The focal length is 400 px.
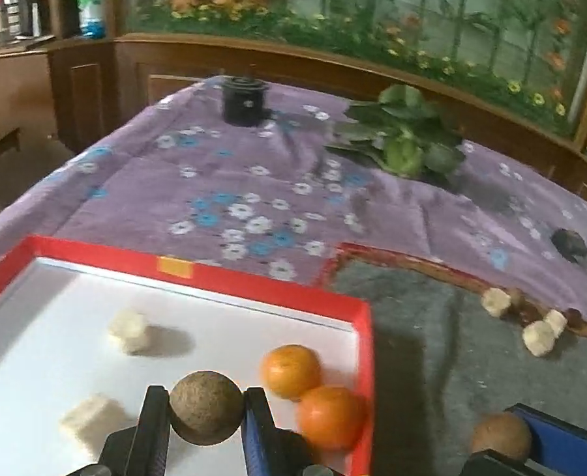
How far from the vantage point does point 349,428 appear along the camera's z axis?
18.1 cm

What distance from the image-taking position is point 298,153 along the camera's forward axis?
1.681 feet

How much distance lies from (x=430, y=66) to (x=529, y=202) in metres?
0.88

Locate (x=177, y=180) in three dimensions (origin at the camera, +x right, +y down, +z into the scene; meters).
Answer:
(-0.120, -0.064, 0.413)

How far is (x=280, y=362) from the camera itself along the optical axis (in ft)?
0.68

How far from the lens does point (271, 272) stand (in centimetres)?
32.2

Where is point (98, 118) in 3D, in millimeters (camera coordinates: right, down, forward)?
(-736, -503, 1407)

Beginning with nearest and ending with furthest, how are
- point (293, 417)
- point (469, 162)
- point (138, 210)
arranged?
point (293, 417), point (138, 210), point (469, 162)

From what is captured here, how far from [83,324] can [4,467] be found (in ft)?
0.36

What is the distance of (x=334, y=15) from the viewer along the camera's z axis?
126.3 cm

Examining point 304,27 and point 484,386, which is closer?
point 484,386

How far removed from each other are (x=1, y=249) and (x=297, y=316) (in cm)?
25.1

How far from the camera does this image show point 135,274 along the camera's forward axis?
0.27m

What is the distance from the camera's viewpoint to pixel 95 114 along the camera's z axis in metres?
1.39

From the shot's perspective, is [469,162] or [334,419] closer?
[334,419]

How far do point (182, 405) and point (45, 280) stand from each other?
0.22 meters

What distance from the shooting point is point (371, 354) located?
0.729 ft

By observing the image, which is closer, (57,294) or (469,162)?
(57,294)

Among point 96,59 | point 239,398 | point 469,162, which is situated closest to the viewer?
point 239,398

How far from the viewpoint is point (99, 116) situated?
1407mm

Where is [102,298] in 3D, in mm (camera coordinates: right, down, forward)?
(-133, 40, 255)

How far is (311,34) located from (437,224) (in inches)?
43.00

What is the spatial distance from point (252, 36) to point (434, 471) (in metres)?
1.38
